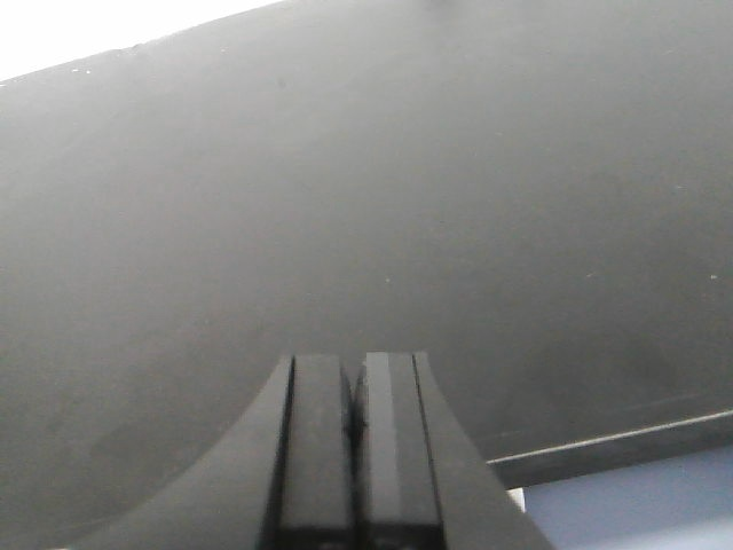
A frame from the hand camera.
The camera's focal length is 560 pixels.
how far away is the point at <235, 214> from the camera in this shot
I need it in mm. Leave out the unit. 402
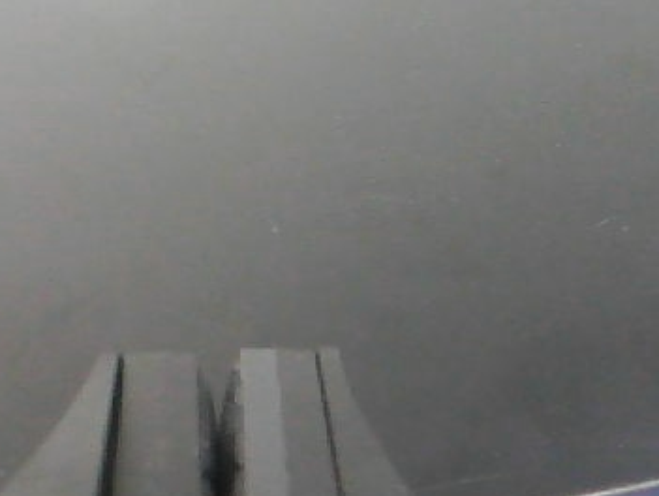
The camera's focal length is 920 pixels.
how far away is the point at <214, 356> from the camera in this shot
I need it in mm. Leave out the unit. 276
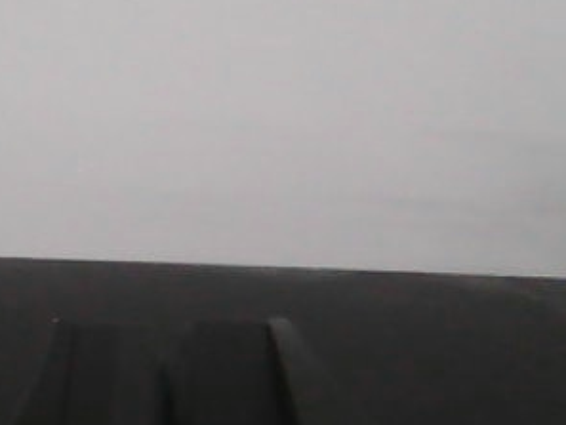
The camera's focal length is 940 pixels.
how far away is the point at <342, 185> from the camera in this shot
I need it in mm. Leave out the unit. 934
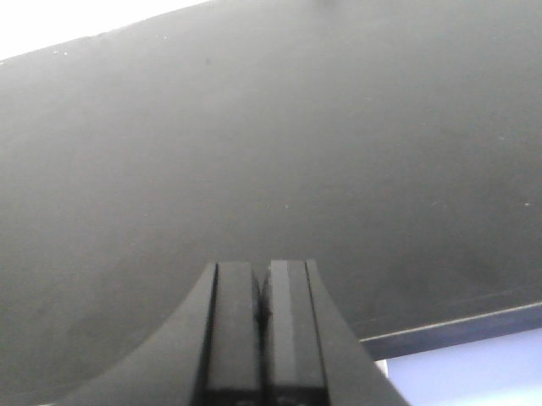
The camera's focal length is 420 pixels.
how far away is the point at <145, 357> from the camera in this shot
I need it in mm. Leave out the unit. 73
